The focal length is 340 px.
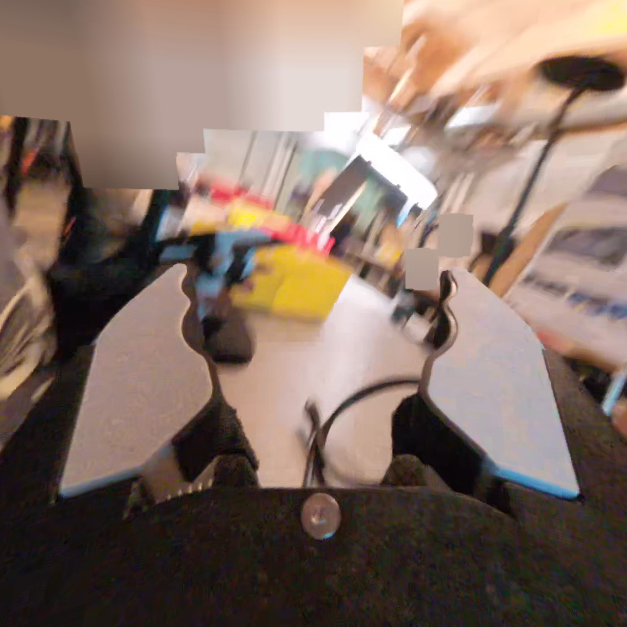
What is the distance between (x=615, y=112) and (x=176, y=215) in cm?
416.4

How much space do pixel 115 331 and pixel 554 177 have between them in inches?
239.09

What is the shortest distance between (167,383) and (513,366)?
3.16 inches

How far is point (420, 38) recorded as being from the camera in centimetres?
389.7

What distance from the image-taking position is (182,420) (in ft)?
0.230

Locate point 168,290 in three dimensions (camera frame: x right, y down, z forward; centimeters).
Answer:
(-4.5, -0.8, 10.6)

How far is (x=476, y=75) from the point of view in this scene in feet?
12.390

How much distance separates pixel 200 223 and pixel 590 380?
1.959 metres

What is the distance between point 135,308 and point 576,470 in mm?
109

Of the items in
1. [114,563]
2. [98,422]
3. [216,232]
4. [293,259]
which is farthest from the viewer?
[293,259]

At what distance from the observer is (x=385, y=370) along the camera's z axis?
1.841ft

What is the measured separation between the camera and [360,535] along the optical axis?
0.051 m

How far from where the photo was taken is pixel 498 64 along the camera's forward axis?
3513 mm

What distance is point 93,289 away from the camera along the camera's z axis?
15.64 inches

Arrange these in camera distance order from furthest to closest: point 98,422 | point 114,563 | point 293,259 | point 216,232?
point 293,259 → point 216,232 → point 98,422 → point 114,563

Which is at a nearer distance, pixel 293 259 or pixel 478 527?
pixel 478 527

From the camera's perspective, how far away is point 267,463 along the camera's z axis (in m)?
0.288

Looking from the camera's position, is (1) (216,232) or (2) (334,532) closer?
(2) (334,532)

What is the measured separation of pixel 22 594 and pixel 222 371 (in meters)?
0.349

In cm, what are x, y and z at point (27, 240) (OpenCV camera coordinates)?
(-137.8, -36.5, 163.0)

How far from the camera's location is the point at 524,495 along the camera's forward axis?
0.194 feet

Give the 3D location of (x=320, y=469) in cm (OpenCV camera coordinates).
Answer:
(0.6, 12.9, 30.0)
